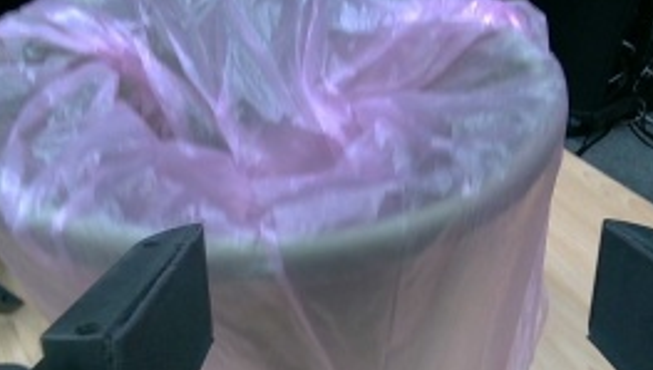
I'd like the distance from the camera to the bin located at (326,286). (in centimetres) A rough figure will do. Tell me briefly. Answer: That's 13 centimetres.
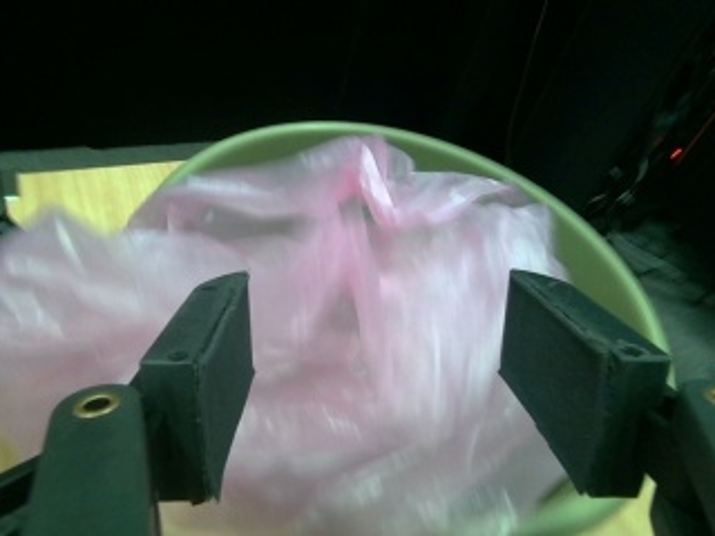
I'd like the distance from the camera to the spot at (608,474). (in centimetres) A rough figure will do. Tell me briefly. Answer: That's 8 centimetres.
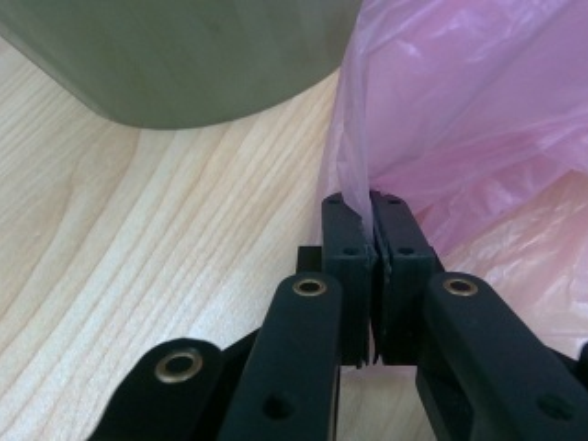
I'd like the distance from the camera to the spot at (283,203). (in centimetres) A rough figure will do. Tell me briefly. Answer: That's 13 centimetres.
